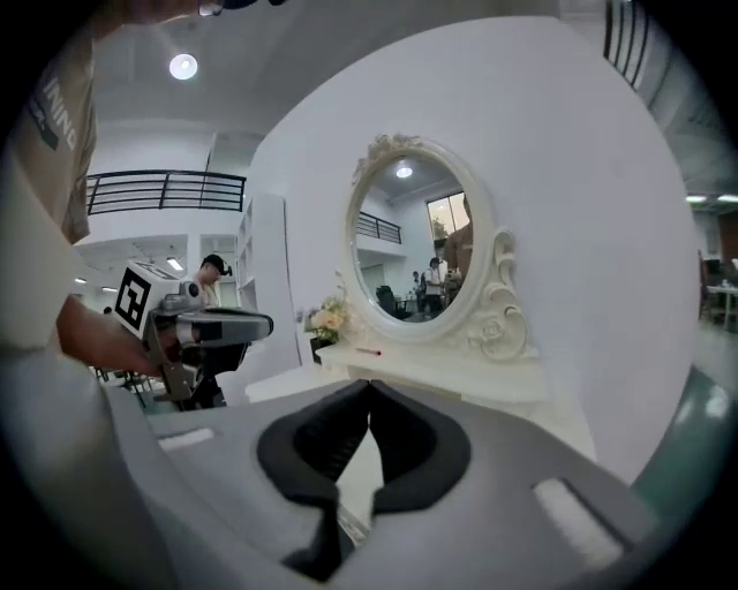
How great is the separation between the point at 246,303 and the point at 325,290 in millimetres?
1271

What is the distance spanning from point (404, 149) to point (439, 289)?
0.484 metres

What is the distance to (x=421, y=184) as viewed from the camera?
502 millimetres

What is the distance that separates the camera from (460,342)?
44.0 cm

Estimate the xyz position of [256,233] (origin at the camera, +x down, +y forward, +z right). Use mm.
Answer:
(-440, 1121, -829)

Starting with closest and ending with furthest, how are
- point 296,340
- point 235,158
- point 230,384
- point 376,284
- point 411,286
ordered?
point 411,286 → point 376,284 → point 230,384 → point 296,340 → point 235,158

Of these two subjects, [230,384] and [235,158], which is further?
[235,158]

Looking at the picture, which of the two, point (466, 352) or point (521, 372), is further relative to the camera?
point (466, 352)

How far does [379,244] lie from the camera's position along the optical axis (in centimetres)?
64.5

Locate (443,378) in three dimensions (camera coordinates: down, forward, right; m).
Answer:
(0.211, 0.385, 0.182)

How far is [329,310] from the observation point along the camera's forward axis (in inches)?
29.43

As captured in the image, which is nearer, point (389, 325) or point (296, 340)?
point (389, 325)

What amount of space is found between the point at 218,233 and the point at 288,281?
2.613 m

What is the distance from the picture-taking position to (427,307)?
532mm

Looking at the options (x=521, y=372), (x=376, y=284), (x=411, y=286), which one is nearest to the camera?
(x=521, y=372)

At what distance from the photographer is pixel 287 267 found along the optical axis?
1.282m

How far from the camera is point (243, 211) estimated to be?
9.263 ft

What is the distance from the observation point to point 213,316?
15.0 centimetres

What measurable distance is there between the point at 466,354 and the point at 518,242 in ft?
1.046

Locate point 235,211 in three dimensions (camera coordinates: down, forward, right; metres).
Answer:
(-1.575, 2.708, -2.571)

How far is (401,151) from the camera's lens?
0.493 m

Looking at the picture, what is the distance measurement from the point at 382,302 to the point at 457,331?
0.294 meters

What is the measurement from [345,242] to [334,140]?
0.633m
